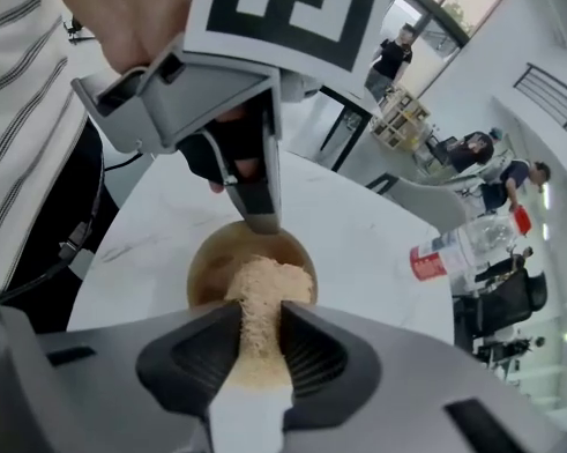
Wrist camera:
In this photo, of the surface at (162, 281) and the surface at (359, 205), the more distant one is the surface at (359, 205).
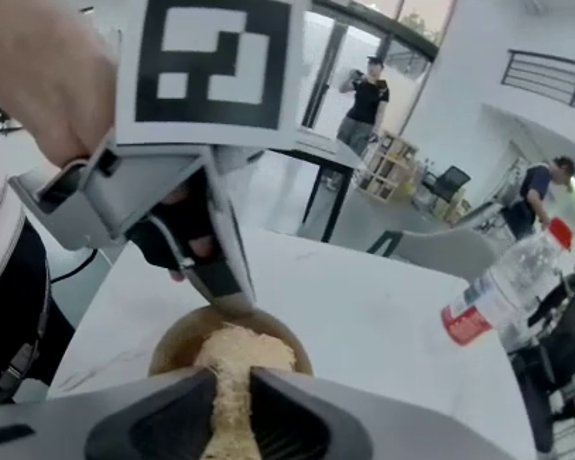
In this photo, of the surface at (297, 243) and the surface at (324, 124), the more distant one is the surface at (324, 124).
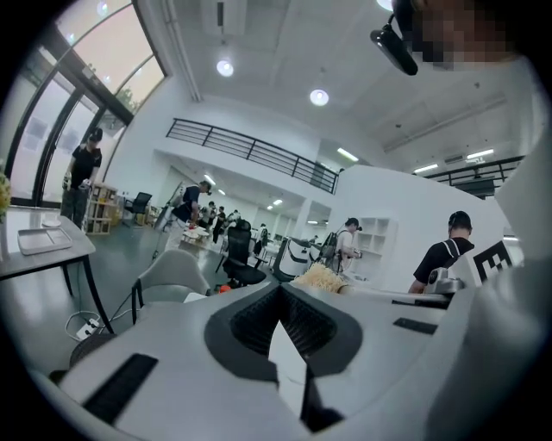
In this photo, of the surface at (186, 199) and the surface at (204, 257), the more distant one is the surface at (204, 257).
